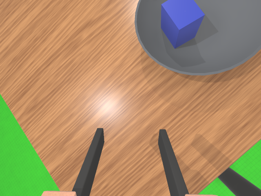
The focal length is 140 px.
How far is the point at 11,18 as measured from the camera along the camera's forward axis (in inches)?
11.67

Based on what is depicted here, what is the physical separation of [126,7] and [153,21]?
6.5 cm

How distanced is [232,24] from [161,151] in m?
0.207

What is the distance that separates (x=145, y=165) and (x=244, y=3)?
26.4cm

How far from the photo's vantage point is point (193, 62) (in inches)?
7.74

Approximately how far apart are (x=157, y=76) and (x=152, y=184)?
15.9 centimetres

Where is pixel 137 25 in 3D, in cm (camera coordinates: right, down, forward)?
(1.1, -10.3, 19.5)

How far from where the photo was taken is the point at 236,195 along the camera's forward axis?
59.3 centimetres

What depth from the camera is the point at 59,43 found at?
0.262m

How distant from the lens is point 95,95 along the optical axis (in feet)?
0.759

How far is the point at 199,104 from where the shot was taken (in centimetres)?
19.7

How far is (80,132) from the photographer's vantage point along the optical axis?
8.96 inches

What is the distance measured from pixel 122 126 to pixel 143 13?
174 mm

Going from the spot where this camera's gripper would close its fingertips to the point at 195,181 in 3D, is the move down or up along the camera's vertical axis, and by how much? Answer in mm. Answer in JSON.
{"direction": "down", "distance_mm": 76}

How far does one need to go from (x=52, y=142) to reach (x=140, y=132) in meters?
0.155

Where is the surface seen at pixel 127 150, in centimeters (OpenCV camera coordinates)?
(-0.4, 8.0, 20.8)

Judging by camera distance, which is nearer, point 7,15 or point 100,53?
point 100,53

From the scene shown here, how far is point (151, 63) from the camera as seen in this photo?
0.720 feet

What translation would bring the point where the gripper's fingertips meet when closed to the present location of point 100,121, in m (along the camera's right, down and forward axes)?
(-0.049, 0.003, 0.095)

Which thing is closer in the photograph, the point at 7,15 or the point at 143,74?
the point at 143,74

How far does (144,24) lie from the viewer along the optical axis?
8.14 inches

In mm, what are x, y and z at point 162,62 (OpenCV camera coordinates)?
(42, -47, 183)

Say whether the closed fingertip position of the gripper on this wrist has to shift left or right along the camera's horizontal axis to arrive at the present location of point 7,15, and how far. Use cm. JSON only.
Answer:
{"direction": "left", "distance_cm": 27.0}

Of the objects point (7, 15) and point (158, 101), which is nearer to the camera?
point (158, 101)

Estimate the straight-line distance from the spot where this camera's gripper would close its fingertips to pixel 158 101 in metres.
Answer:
0.096
